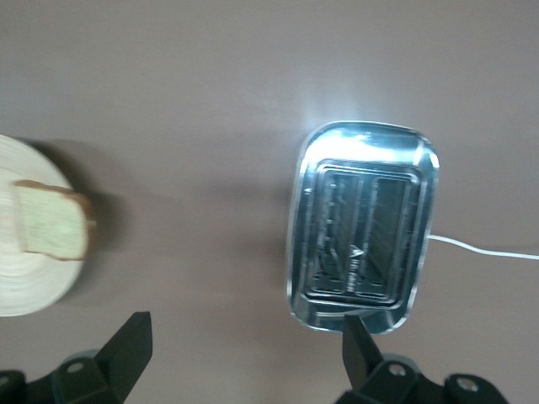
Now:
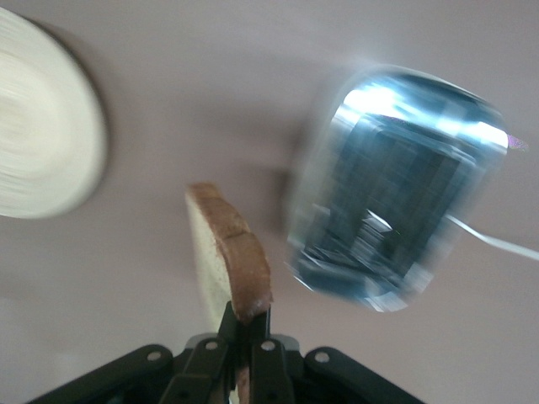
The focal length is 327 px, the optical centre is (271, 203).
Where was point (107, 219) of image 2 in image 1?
[127, 309]
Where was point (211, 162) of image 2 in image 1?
[213, 236]
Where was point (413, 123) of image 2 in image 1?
[366, 160]
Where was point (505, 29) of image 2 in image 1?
[436, 70]
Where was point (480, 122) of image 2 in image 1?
[423, 147]
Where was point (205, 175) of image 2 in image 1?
[209, 249]
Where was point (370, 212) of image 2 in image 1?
[355, 247]
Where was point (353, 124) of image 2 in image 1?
[315, 172]
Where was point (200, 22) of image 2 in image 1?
[182, 122]
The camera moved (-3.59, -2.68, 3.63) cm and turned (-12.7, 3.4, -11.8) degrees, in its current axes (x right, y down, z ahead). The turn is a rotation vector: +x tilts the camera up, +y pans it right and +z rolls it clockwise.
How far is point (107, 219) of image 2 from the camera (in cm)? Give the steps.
In image 1: (127, 309)
Lens distortion: small
Corrected for the turn = (127, 309) rotated by (12.7, -3.4, 11.8) degrees = (98, 203)
Disparity in y = 203 - 219 = -16 px
Pixels from centre = 203 - 203 = 0 px
Depth = (focal length × move down - pixels from centre × move ahead) / disparity = (327 × (-2.68) - 0 × 3.63) / (-16) = (-876.36 - 0) / (-16) = -876.36 / (-16) = 54.8 cm
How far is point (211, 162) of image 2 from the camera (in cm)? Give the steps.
In image 1: (213, 236)
Lens distortion: small
Corrected for the turn = (213, 236) rotated by (12.7, -3.4, 11.8) degrees = (194, 149)
Disparity in x = 194 - 211 = -17 px
Pixels from centre = 194 - 271 = -77 px
Depth = (focal length × move right - pixels from centre × move ahead) / disparity = (327 × (-3.59) - (-77) × 3.63) / (-17) = (-1173.93 - (-279.51)) / (-17) = -894.42 / (-17) = 52.6 cm
